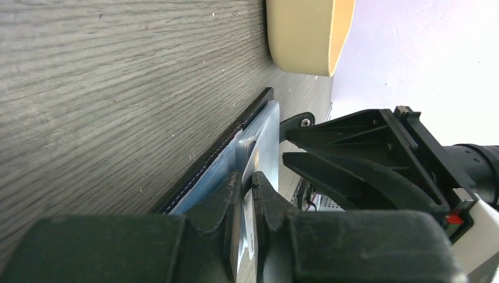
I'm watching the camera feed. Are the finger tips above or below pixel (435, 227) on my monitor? Above
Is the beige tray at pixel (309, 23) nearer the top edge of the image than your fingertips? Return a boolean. True
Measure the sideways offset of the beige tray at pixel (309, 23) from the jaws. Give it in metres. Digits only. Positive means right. 0.037
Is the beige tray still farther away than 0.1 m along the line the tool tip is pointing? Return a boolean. False
